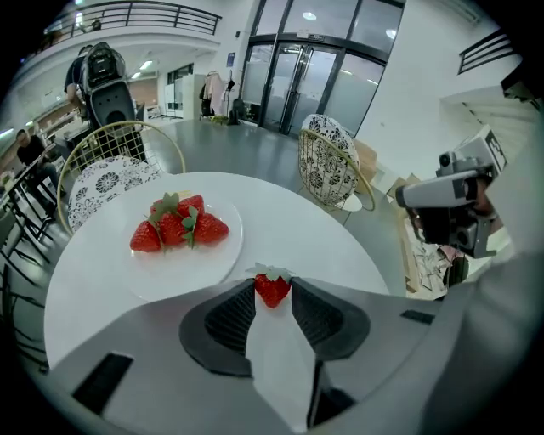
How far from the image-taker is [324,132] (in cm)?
39.0

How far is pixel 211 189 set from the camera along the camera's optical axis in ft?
0.64

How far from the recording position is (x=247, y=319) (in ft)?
0.25

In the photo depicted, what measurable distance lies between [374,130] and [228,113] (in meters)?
3.53

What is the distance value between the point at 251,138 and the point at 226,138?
527mm

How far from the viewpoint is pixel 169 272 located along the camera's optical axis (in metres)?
0.10

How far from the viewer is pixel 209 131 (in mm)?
2518

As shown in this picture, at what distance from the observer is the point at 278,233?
0.17 m

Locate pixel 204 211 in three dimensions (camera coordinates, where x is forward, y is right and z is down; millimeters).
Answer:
(143, -83, -6)

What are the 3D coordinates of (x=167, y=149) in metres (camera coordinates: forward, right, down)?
(1.765, -1.932, -1.217)

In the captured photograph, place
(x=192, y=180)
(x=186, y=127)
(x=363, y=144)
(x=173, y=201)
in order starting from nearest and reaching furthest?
(x=173, y=201) < (x=192, y=180) < (x=363, y=144) < (x=186, y=127)

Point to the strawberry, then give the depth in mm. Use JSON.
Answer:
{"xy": [272, 291], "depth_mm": 97}

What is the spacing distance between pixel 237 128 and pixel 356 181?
3475mm

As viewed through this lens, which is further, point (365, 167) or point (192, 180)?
point (365, 167)

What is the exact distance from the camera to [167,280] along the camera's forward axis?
9.0cm

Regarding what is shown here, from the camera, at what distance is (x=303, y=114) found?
257.0 cm

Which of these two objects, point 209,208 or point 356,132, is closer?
point 209,208

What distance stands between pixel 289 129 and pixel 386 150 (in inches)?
90.79
